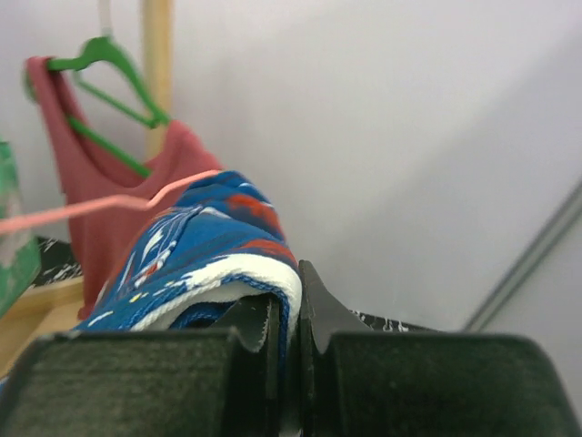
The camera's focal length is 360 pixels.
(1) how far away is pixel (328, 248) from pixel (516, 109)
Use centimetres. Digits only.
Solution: 39
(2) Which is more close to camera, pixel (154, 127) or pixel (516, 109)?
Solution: pixel (154, 127)
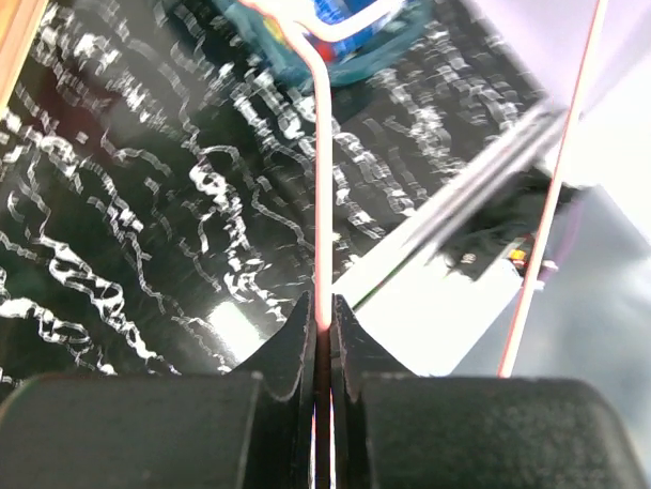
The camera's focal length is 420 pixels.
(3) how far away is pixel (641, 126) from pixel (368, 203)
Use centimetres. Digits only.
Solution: 29
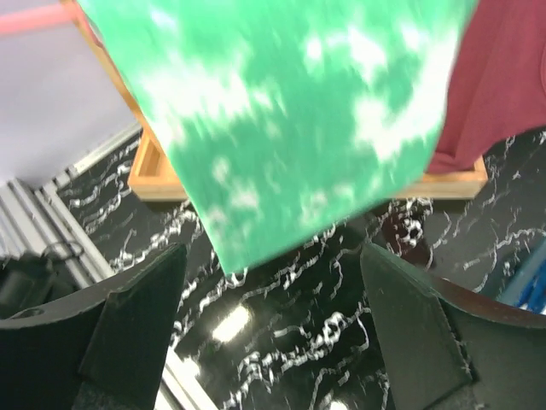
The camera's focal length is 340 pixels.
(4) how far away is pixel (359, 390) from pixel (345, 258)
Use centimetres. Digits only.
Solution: 18
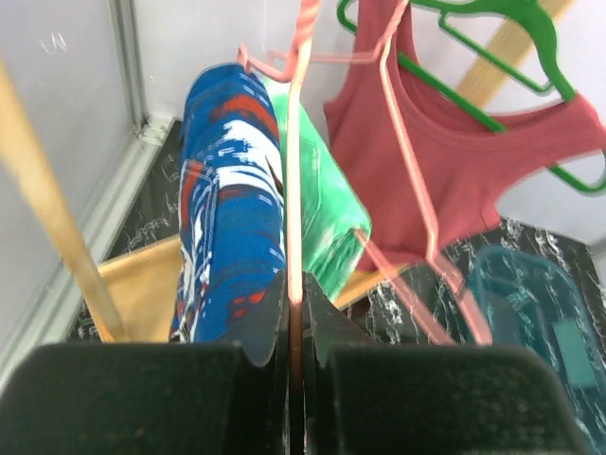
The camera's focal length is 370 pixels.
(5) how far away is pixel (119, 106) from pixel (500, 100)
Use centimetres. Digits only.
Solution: 67
